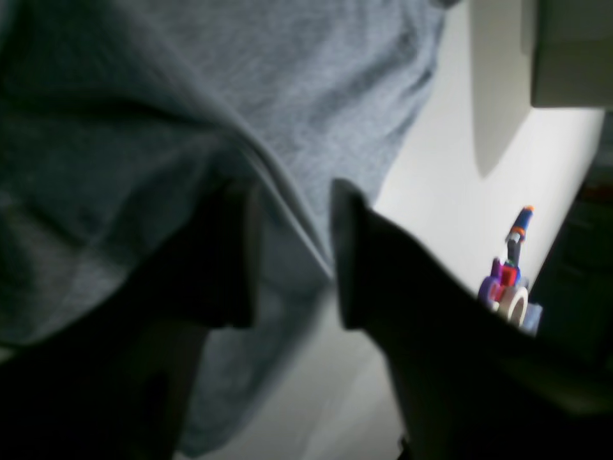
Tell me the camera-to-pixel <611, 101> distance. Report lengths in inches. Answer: 19.7 in, roughly.
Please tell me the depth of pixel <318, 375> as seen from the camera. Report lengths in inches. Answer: Pixel <318, 375> sits about 11.9 in away.
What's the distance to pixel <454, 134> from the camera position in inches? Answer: Roughly 14.8 in from the viewpoint.
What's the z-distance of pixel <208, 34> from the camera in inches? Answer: 5.9 in.
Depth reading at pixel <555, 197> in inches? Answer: About 37.0 in from the camera.
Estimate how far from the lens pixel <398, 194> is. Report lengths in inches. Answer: Roughly 12.7 in from the viewpoint.
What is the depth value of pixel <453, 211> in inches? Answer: Estimated at 17.0 in.
